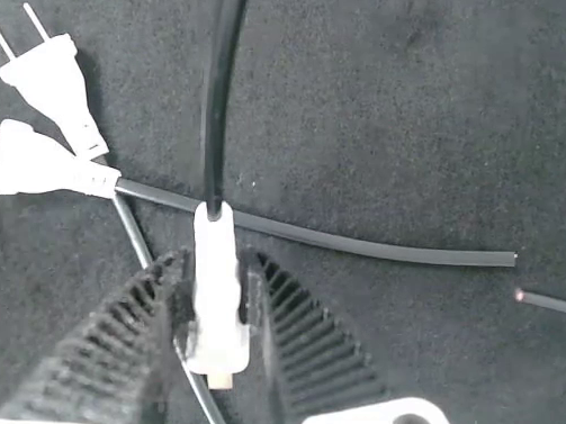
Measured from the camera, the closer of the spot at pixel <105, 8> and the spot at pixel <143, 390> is the spot at pixel <143, 390>.
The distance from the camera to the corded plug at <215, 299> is 0.12 m.
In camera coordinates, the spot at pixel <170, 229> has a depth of 0.17 m.
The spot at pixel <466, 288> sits 0.17 m from the camera.
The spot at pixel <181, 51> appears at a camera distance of 0.17 m.
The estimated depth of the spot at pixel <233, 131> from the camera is 0.17 m.
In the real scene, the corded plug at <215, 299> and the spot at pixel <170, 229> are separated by 0.06 m, point to point.
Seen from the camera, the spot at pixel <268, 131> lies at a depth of 0.17 m.
